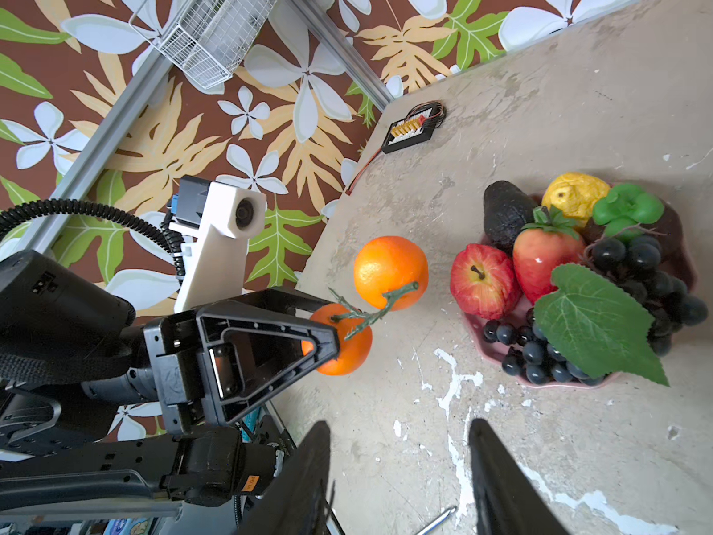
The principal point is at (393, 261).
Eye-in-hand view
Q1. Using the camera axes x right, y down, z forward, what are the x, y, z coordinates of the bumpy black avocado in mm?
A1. (112, -57, 300)

